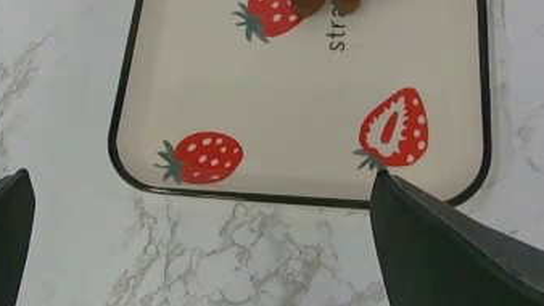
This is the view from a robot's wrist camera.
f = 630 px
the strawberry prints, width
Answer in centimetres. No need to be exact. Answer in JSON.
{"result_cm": 4}
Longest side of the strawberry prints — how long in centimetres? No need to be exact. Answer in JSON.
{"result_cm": 6}
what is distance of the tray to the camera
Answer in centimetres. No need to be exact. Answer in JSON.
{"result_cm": 48}
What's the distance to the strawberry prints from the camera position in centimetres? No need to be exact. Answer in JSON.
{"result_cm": 46}
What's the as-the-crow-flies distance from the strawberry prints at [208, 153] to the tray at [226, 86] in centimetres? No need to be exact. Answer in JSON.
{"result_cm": 6}
